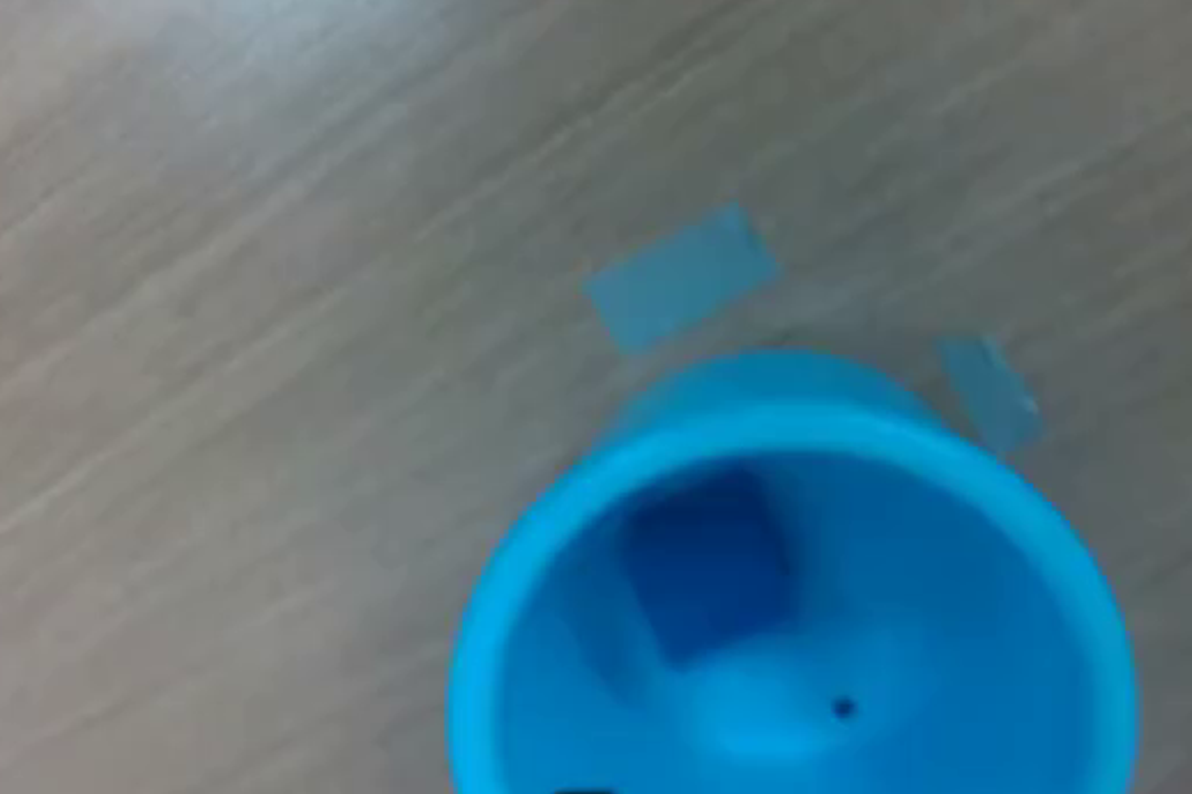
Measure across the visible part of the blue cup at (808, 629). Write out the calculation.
Physical span ≈ 9.3 cm
Endpoints: (461, 629), (1121, 629)
Span in the image = 1121 - 461 = 660 px
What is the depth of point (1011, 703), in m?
0.240
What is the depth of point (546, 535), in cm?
19.8
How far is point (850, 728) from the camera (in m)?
0.276
